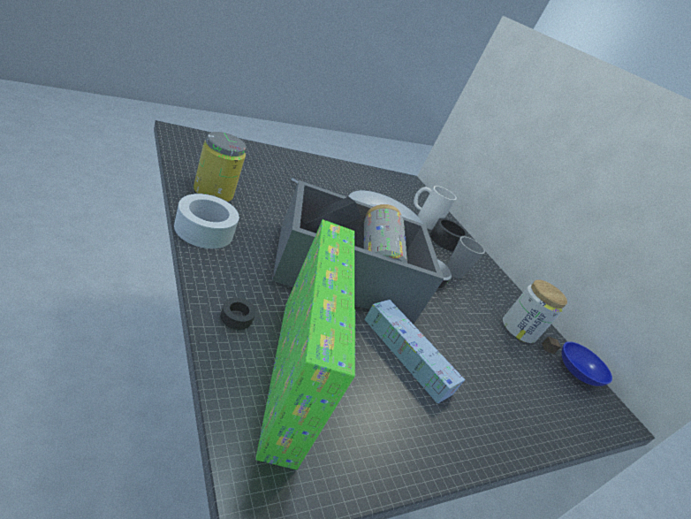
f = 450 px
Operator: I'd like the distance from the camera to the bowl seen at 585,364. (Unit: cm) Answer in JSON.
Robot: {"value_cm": 102.1}
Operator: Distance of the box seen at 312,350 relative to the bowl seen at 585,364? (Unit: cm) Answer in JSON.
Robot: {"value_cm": 81.6}
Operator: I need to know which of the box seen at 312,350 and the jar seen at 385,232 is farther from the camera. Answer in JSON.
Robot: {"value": "jar"}
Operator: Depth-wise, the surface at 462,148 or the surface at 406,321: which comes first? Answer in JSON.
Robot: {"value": "surface at 406,321"}
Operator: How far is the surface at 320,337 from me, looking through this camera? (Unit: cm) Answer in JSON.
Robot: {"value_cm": 48.8}
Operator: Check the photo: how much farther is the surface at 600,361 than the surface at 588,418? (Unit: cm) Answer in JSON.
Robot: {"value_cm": 13.3}
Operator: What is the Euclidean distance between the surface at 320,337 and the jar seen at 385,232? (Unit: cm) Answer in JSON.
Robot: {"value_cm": 40.5}
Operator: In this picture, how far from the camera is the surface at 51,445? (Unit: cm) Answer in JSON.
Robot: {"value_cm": 129.6}
